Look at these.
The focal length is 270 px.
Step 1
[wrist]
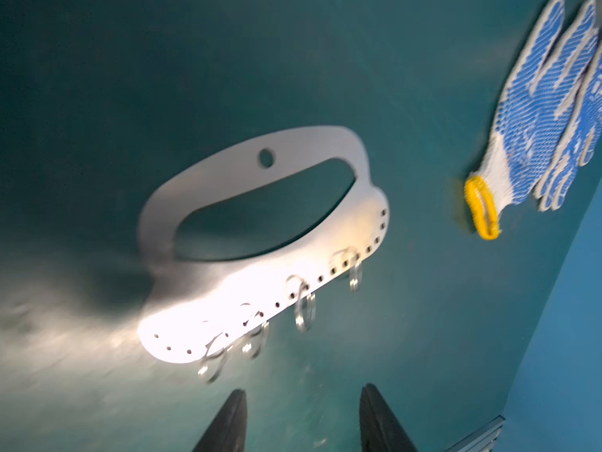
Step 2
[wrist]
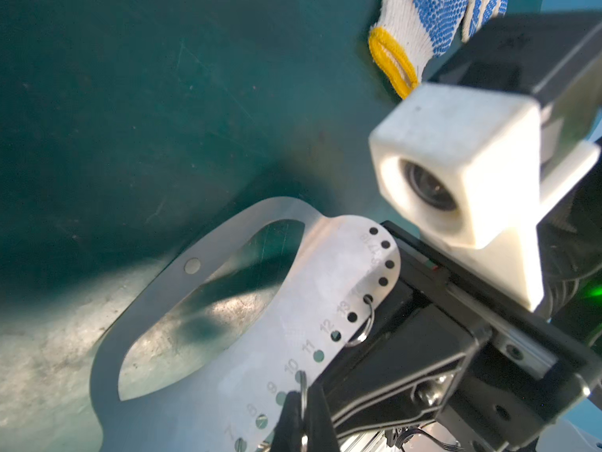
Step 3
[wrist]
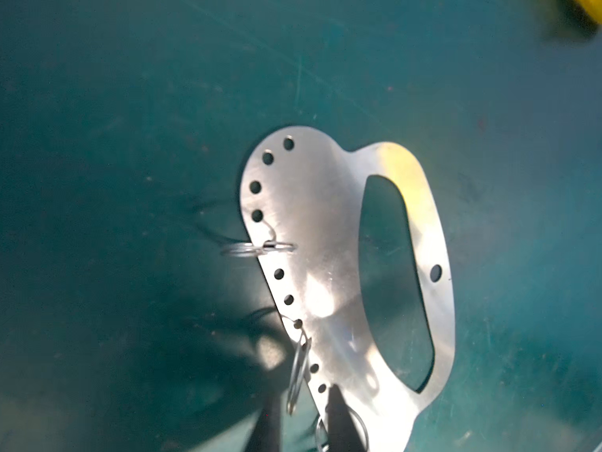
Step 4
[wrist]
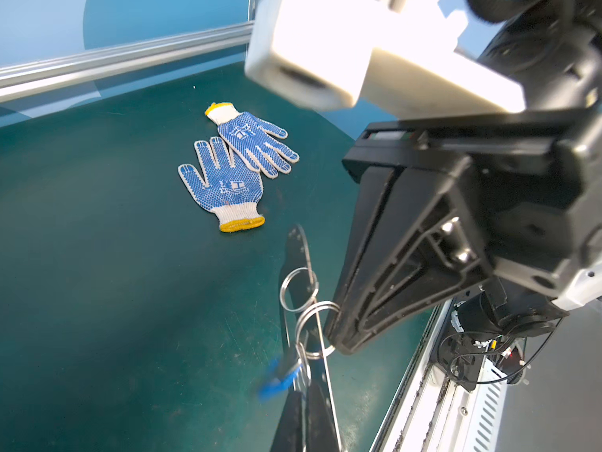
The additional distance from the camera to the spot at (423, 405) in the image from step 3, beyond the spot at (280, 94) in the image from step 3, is 0.042 m.
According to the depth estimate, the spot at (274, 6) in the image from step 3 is 0.086 m from the camera.
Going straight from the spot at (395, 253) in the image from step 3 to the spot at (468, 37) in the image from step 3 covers 0.088 m.
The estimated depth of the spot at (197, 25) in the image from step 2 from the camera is 0.123 m.
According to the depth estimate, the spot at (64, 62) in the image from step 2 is 0.097 m from the camera.
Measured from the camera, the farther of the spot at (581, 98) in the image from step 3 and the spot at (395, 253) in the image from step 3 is the spot at (581, 98) in the image from step 3.
